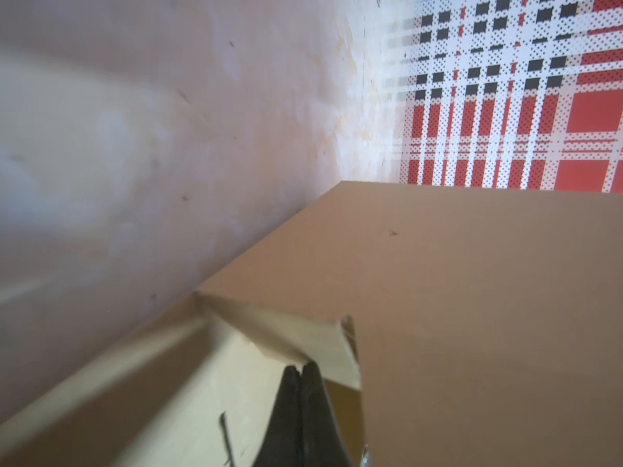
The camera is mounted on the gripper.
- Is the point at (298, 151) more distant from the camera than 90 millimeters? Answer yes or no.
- Yes.
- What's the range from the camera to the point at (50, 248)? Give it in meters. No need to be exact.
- 0.06 meters.
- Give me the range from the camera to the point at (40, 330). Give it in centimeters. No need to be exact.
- 6 centimeters.
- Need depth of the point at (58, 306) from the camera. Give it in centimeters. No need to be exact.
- 7 centimeters.
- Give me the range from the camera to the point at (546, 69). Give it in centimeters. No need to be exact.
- 52 centimeters.
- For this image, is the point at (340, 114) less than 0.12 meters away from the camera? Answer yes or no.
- No.
